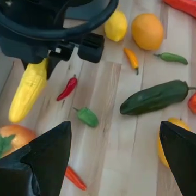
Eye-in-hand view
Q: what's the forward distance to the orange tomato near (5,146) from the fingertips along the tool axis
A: 10 centimetres
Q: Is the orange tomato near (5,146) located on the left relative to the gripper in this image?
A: yes
